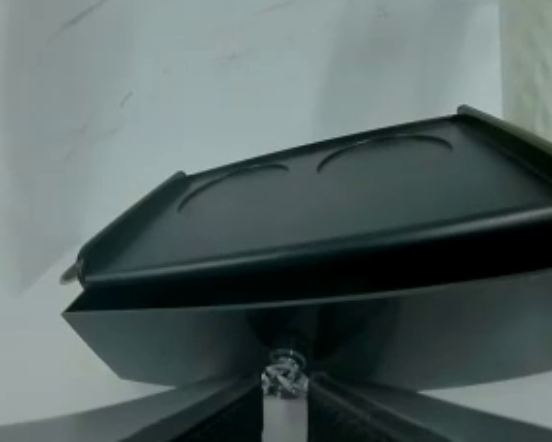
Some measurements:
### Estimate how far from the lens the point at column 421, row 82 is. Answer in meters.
0.290 meters

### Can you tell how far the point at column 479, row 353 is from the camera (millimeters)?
105 millimeters

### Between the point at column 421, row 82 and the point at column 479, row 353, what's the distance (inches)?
11.4 inches

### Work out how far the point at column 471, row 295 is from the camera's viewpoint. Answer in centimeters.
9.5 centimeters

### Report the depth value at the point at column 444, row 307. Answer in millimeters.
99 millimeters

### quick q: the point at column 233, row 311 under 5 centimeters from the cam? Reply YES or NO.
NO

